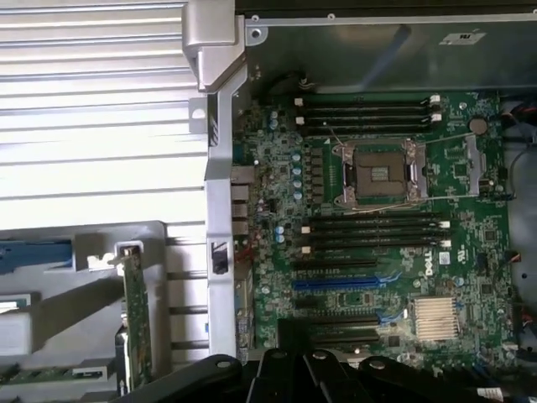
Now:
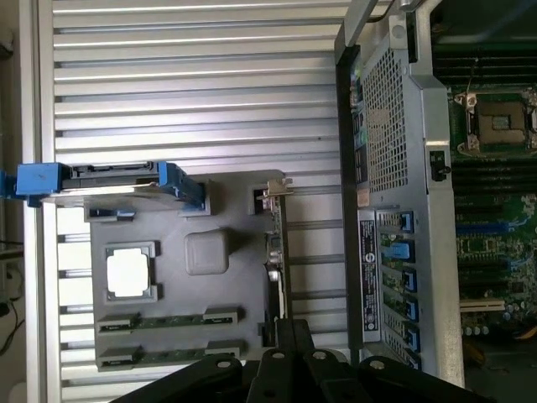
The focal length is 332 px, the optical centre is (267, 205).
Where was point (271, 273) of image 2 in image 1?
[121, 335]
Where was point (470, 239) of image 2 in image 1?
[346, 293]
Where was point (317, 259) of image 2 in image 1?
[195, 309]
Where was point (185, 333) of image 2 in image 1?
[61, 384]
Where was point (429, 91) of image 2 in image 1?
[212, 182]
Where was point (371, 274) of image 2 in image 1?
[245, 328]
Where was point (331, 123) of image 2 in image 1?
hidden
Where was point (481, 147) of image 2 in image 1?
[358, 199]
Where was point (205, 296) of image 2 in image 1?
[83, 347]
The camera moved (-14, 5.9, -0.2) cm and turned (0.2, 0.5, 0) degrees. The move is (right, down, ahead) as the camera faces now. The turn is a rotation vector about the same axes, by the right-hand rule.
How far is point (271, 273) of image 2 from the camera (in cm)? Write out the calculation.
Same point in image 1: (121, 335)
Lens distortion: small
With the camera's turn undone = (121, 335) rotated by (-0.2, -0.5, 0) degrees = (117, 337)
Parallax in x = 117 - 271 = -154 px
Pixels from centre = 117 - 267 = -150 px
Depth = (focal length * move right - pixels from centre * move ahead) / parallax = (332 * (-14) - (-150) * (-0.2)) / (-154) = (-4648 - 30) / (-154) = -4678 / (-154) = 30.4 cm
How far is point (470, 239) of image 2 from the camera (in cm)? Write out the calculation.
Same point in image 1: (346, 293)
Lens distortion: small
With the camera's turn undone = (346, 293) rotated by (-0.2, -0.5, 0) degrees = (343, 294)
Parallax in x = 343 - 470 = -127 px
Pixels from centre = 343 - 267 = 76 px
Depth = (focal length * move right - pixels from centre * move ahead) / parallax = (332 * (-14) - 76 * (-0.2)) / (-127) = (-4648 - (-15.2)) / (-127) = -4632.8 / (-127) = 36.5 cm
